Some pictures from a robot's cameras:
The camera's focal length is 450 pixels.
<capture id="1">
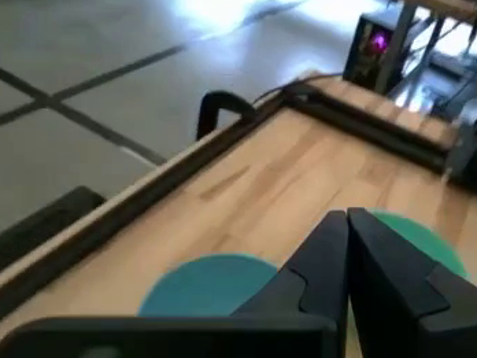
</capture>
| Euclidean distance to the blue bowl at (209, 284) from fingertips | 34.1cm. |
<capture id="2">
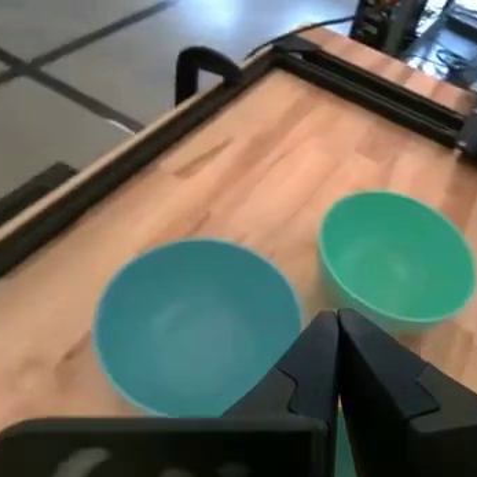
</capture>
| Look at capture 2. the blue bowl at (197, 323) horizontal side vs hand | Left. |
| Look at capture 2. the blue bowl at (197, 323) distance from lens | 38.5cm. |
